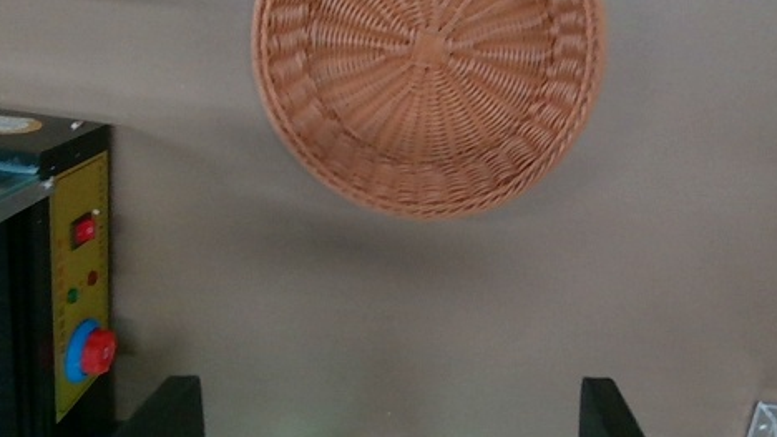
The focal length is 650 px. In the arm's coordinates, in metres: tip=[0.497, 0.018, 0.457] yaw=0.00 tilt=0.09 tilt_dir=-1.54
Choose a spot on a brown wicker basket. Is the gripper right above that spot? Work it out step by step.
Brown wicker basket: at (427, 32)
Going straight down, the gripper lands at: (426, 114)
Offset right in the image ≈ 0.002 m
Offset up in the image ≈ 0.074 m
Image right, in the arm's axes = (cos(yaw), sin(yaw)) = (cos(0.00), sin(0.00)) = (1.000, 0.000)
Image up, in the arm's axes = (-sin(yaw), cos(yaw)) = (0.000, 1.000)
Move = offset right × image right + offset up × image up = 0.002 × (1.000, 0.000) + 0.074 × (0.000, 1.000) = (0.002, 0.074) m
Goal = tip + move = (0.497, 0.018) + (0.002, 0.074) = (0.499, 0.092) m
Distance to move = √(0.002² + 0.074²) = 0.074 m
Lined up (within 0.02 m)? 0.074 ≥ 0.02, so no
